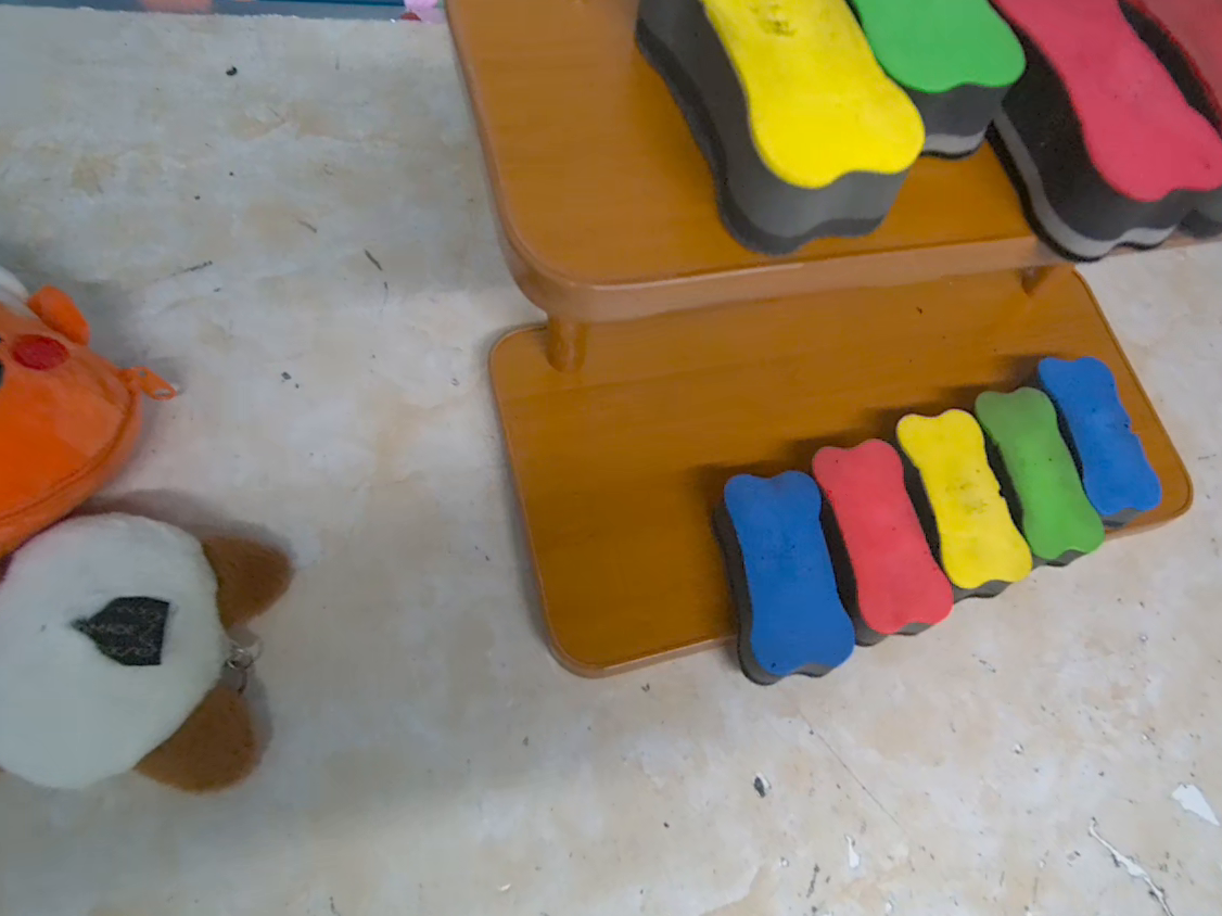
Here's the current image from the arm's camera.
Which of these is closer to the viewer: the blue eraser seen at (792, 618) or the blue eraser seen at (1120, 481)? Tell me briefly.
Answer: The blue eraser seen at (792, 618), I think.
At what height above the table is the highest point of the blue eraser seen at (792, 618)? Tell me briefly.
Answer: It reaches 0.031 m.
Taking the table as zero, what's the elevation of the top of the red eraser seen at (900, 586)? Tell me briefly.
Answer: It reaches 0.032 m.
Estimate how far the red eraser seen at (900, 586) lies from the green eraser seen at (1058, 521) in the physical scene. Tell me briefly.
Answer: Just about 0.077 m.
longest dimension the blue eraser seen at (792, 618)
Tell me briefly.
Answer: It's 0.067 m long.
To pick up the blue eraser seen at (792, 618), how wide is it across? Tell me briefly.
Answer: Around 0.037 m, I'd say.
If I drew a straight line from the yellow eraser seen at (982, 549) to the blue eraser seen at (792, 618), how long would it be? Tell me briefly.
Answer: About 0.082 m apart.
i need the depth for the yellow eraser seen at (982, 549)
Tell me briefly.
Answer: About 0.275 m from the camera.
